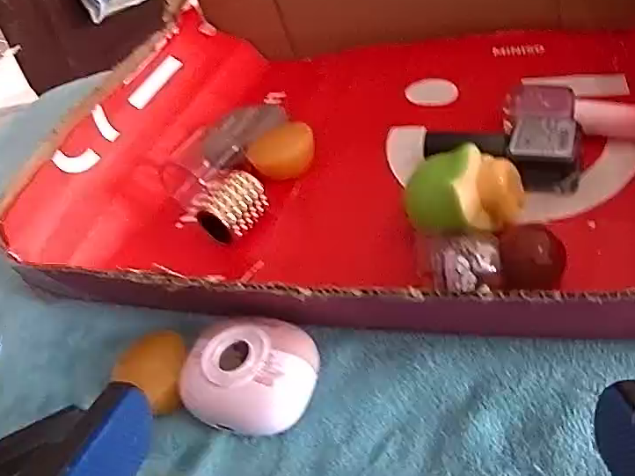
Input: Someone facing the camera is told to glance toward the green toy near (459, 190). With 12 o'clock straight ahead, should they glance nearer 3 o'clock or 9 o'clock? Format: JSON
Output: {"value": "9 o'clock"}
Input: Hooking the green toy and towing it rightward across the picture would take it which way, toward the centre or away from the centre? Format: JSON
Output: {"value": "away from the centre"}
